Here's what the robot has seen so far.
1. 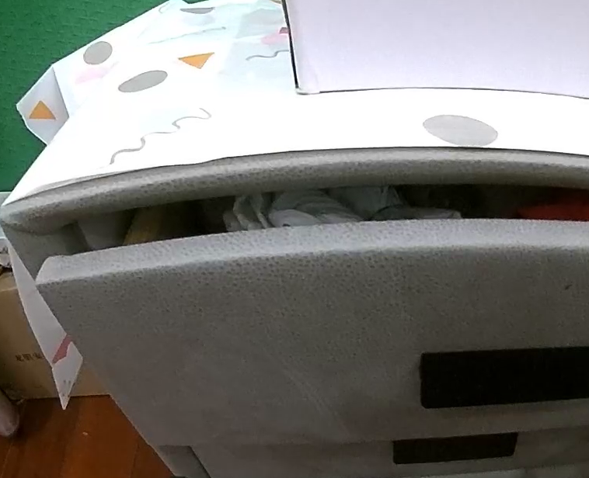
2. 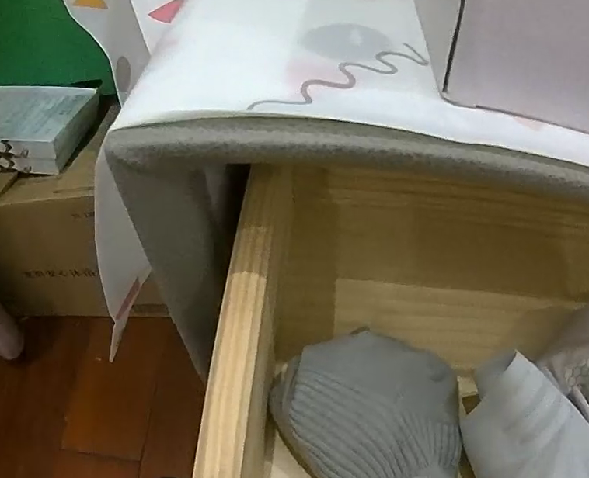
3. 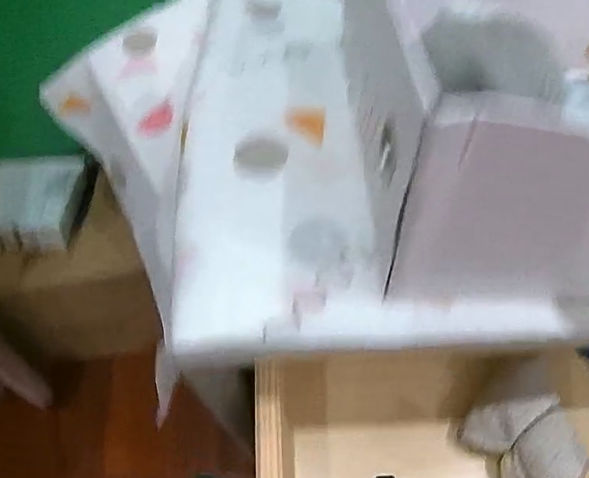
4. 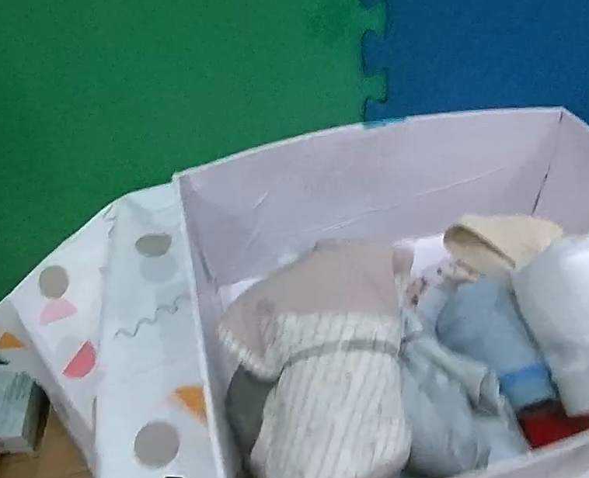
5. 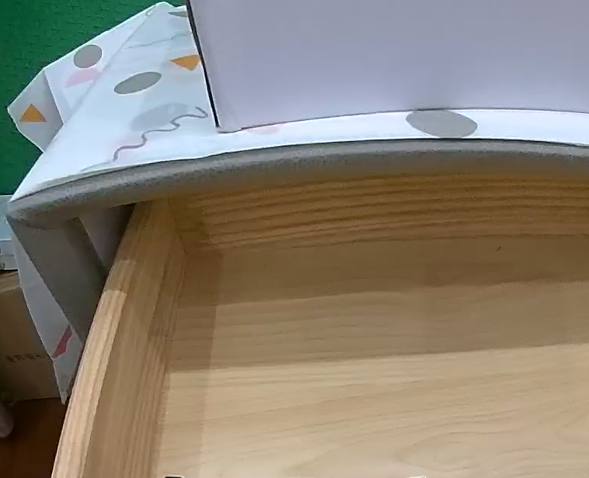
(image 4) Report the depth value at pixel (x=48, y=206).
19.7 inches
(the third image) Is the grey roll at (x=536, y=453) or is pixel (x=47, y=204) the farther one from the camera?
pixel (x=47, y=204)
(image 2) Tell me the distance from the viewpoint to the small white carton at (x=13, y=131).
19.2 inches
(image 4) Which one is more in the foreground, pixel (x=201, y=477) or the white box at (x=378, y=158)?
pixel (x=201, y=477)
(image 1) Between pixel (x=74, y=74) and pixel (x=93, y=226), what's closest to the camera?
pixel (x=93, y=226)
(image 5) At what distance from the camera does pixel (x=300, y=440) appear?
9.6 inches
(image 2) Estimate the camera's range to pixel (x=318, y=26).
7.0 inches
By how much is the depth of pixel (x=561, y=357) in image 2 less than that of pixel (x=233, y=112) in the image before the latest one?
10.9 inches
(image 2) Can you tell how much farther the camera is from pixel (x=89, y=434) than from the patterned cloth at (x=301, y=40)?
14.1 inches
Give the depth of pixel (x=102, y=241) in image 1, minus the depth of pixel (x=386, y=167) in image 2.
4.9 inches
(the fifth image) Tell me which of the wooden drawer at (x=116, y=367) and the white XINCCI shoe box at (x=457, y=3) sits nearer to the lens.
the white XINCCI shoe box
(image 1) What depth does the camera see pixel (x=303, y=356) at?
8.1 inches
